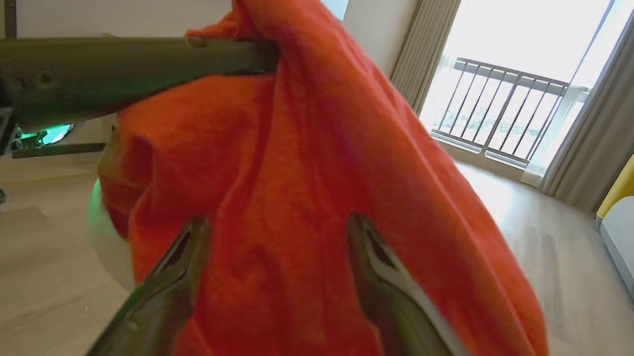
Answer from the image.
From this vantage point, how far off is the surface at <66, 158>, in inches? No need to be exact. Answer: 49 inches.
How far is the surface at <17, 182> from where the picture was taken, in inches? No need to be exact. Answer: 40 inches.
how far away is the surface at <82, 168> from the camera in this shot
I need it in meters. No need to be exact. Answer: 1.21 meters.
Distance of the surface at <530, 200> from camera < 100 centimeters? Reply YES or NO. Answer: NO.
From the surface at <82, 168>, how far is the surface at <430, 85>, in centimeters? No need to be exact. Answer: 307 centimeters.
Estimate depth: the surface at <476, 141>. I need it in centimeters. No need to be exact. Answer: 348 centimeters.
